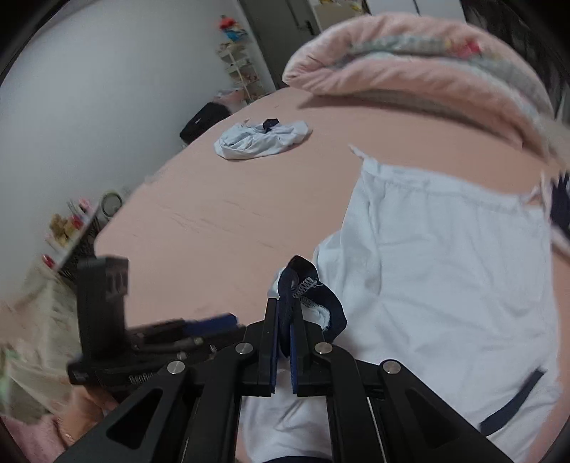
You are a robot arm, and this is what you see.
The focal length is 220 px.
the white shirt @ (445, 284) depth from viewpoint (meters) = 0.195
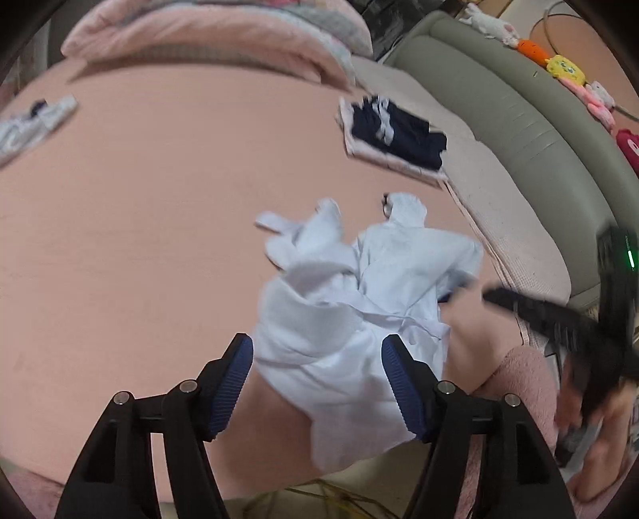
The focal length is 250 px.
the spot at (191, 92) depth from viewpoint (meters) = 0.338
